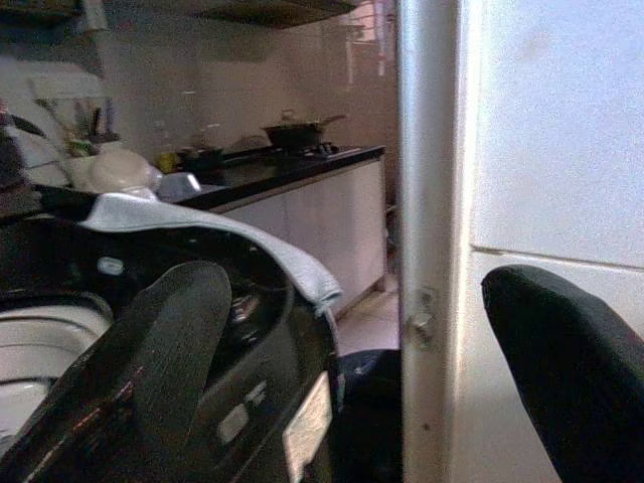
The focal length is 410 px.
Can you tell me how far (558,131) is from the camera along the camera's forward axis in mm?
259

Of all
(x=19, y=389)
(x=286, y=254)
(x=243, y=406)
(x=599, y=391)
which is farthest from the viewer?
(x=19, y=389)

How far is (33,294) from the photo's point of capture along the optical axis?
1.421 ft

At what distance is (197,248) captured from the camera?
0.325 meters

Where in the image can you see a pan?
(297, 130)

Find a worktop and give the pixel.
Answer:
[272,171]

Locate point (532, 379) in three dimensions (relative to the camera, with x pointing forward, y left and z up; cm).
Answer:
(8.2, -4.1, -2.8)

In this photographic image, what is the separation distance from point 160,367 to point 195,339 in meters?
0.015

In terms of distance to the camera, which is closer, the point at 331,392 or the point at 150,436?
the point at 150,436

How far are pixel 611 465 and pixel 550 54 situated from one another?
0.830ft

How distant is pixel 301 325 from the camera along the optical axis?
29.2 cm

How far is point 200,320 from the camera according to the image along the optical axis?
8.6 centimetres

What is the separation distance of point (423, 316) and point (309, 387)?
0.113 meters

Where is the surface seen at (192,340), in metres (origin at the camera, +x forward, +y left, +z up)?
(0.080, 0.026, -0.020)

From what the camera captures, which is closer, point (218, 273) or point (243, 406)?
point (218, 273)

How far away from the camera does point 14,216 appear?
0.426 meters

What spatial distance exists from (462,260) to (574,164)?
0.102 metres

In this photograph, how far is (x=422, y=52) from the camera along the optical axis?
268mm

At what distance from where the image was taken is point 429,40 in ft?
0.866
